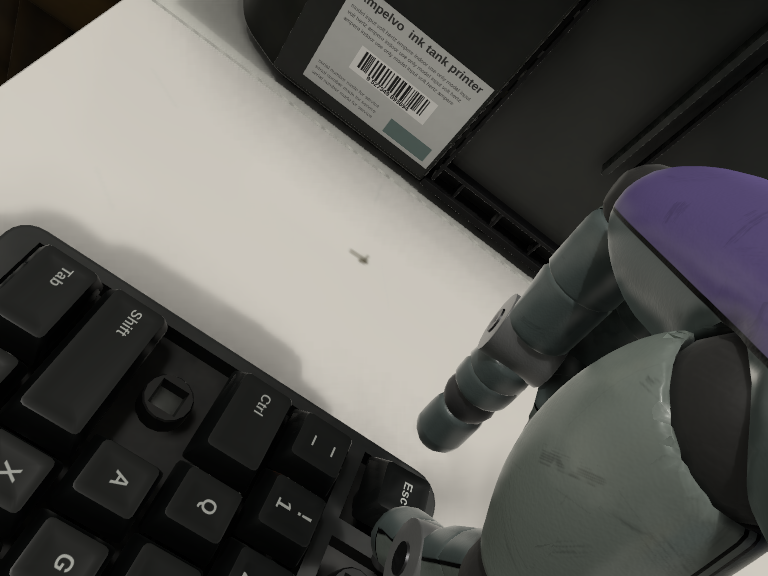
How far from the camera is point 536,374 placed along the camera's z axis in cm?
15.2

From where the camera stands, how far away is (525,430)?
0.096m

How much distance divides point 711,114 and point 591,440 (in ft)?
0.637

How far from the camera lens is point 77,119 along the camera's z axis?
219 millimetres

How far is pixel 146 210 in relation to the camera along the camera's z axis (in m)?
0.215

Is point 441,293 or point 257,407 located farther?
point 441,293

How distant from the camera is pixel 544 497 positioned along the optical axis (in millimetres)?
87

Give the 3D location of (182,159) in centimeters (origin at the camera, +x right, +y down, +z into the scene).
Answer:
(-6.9, -4.4, 23.3)

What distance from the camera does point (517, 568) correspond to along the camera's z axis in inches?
3.65

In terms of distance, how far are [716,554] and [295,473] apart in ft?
0.374

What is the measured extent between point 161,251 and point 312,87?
0.339ft

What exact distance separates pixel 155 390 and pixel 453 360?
4.54 inches

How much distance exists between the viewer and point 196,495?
0.153 m

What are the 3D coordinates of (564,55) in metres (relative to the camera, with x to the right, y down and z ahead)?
(0.063, -0.082, 0.240)

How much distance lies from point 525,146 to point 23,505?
20.8 centimetres

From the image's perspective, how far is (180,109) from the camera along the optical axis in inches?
9.63

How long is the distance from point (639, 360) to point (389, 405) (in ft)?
0.486

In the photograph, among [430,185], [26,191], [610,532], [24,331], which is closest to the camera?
[610,532]

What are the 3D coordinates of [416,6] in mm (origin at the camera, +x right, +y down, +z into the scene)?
(11, -99, 240)

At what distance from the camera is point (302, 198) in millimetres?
253

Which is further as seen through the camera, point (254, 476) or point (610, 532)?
point (254, 476)

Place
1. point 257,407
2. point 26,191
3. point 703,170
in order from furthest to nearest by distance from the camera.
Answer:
1. point 26,191
2. point 257,407
3. point 703,170
